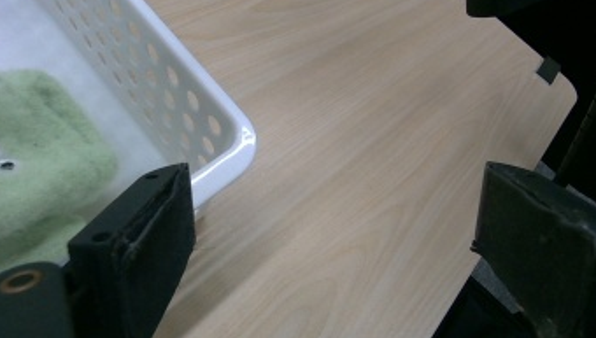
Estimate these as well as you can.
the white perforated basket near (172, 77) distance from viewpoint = 16.7 cm
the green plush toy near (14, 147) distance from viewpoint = 15.9 cm
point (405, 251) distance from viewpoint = 24.5 cm
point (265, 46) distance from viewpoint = 29.2 cm
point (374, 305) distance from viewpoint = 22.1 cm
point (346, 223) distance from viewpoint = 24.1 cm
